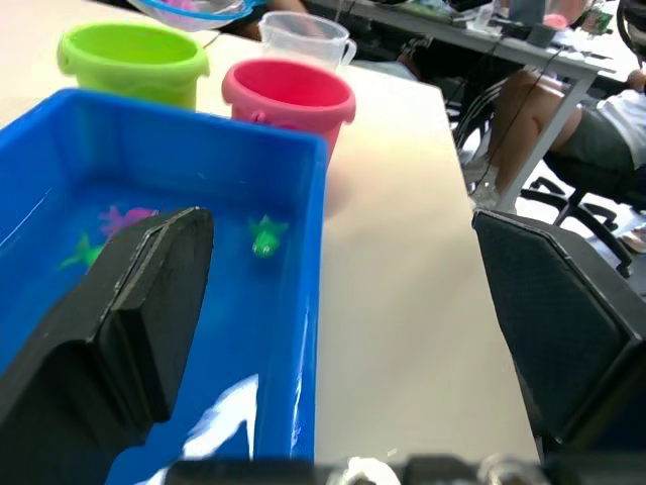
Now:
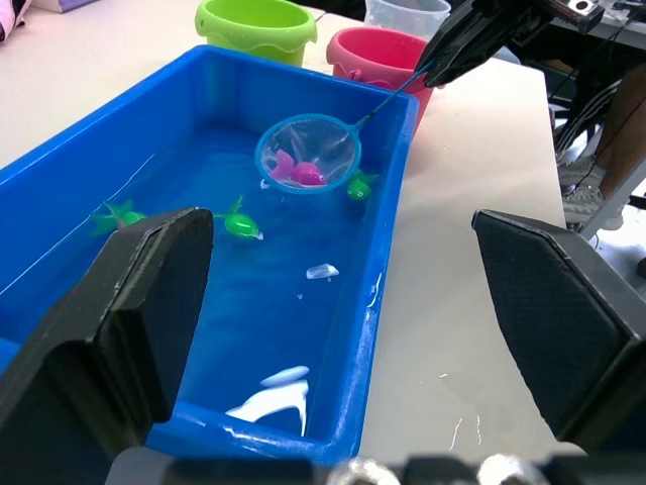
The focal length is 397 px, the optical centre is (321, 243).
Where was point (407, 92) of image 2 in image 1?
[315, 132]
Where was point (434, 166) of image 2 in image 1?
[350, 200]
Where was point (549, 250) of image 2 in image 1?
on the gripper
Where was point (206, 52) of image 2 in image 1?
[74, 96]
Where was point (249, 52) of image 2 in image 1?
[130, 93]
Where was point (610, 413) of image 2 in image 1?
on the gripper
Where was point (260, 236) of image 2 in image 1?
hidden
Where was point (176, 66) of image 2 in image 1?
[31, 120]
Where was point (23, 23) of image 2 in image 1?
out of view
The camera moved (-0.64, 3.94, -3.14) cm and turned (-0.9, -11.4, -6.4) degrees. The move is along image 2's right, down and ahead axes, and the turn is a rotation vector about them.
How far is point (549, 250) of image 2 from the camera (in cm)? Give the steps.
In image 1: it moves with the camera, so can't triangulate
Depth by eye ≈ 7.0 cm
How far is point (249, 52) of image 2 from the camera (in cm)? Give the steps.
In image 1: (130, 93)
Lens distortion: small
Without the rotation = (130, 93) rotated by (0.9, 11.4, 6.4) degrees = (235, 81)
Parallax in y = 81 - 52 = 29 px
Pixels from centre = 81 - 243 = -162 px
Depth = (focal length × move down - pixels from centre × move ahead) / parallax = (397 × 3.94 - (-162) × (-3.14)) / 29 = (1564.18 - 508.68) / 29 = 1055.5 / 29 = 36.4 cm
